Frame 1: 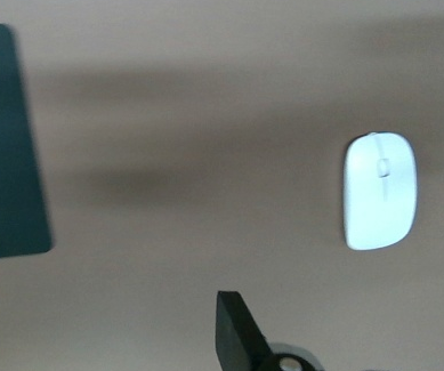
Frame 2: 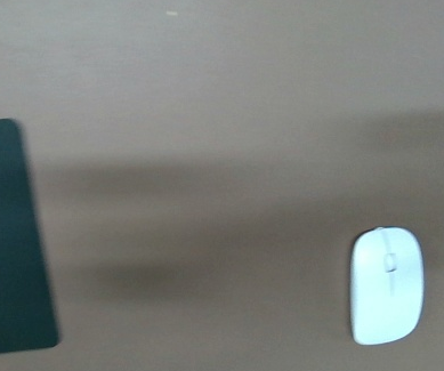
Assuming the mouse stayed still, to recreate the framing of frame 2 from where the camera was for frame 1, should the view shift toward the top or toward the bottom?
Toward the top.
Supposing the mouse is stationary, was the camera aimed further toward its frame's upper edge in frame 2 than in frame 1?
Yes.
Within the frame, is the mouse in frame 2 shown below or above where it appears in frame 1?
Below.
